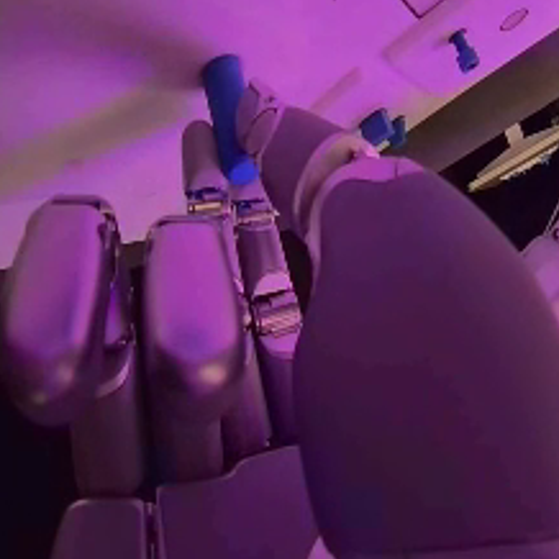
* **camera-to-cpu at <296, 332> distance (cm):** not visible
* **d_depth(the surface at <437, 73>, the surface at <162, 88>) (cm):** 7.8
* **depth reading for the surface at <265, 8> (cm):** 12.0
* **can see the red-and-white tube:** NO
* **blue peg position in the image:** <226, 103>
